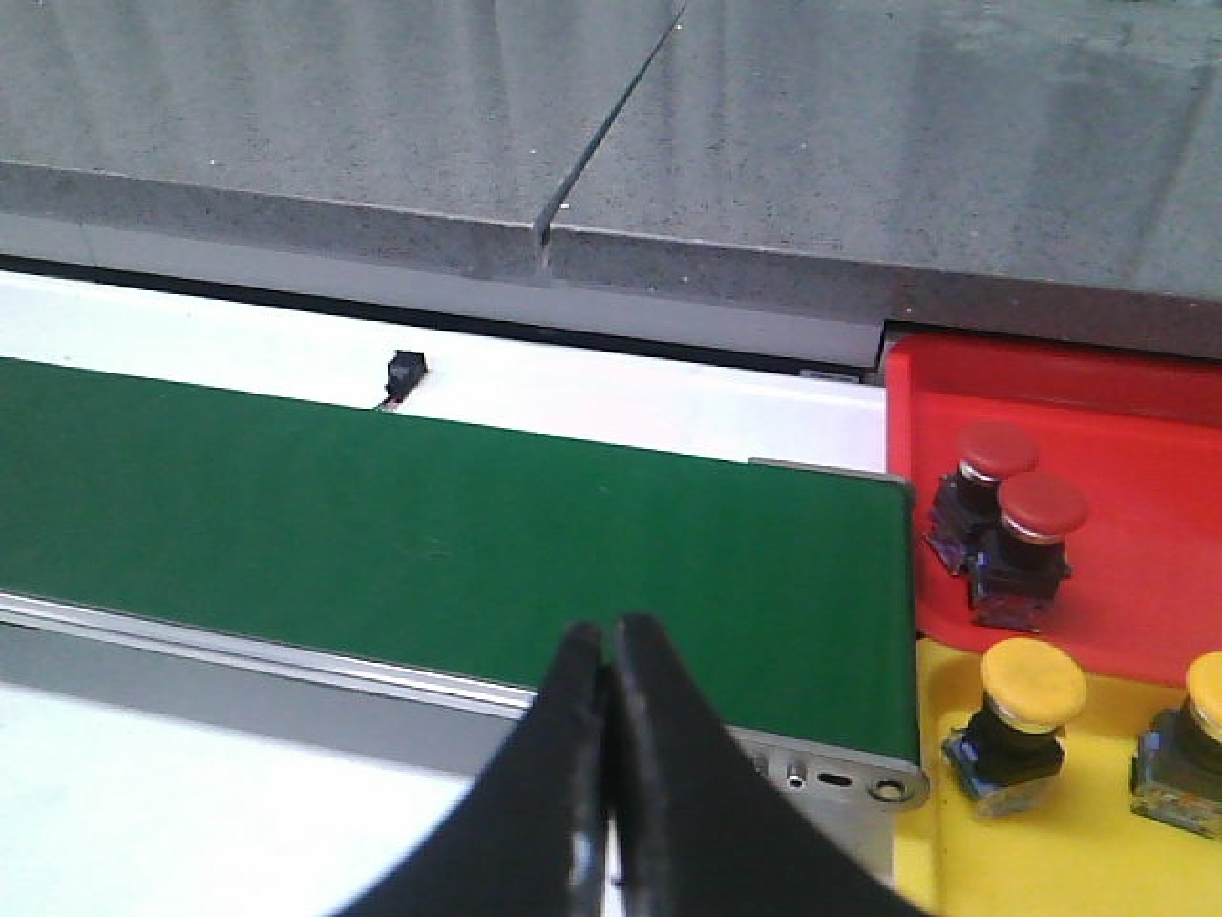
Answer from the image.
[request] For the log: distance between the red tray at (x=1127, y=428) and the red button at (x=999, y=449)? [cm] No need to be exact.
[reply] I get 18 centimeters.
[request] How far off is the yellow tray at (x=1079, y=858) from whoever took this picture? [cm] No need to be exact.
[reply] I'd estimate 38 centimeters.
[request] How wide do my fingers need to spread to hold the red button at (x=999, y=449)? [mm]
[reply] That'd be about 35 millimeters.
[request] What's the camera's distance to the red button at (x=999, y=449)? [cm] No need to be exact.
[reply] Approximately 45 centimeters.
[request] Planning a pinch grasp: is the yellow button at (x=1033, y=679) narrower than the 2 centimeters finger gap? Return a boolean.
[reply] False
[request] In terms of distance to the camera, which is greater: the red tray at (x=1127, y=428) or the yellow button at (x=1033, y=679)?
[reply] My answer is the red tray.
